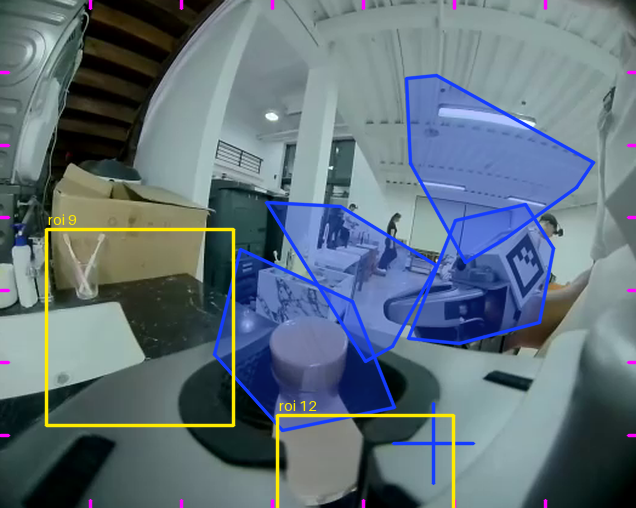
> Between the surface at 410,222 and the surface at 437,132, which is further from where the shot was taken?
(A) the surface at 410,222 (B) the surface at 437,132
(A) the surface at 410,222
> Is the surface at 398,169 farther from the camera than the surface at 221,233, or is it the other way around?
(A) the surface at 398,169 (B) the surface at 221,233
(A) the surface at 398,169
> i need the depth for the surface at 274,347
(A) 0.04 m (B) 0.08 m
(B) 0.08 m
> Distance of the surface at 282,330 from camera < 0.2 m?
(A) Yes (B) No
(A) Yes
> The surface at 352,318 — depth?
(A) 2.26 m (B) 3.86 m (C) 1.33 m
(A) 2.26 m
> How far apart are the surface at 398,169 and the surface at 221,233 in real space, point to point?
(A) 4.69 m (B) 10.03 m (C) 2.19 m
(A) 4.69 m
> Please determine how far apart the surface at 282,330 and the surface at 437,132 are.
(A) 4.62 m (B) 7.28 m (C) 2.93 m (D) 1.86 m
(C) 2.93 m
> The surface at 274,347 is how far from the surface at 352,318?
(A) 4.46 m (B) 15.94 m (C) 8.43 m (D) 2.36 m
(D) 2.36 m
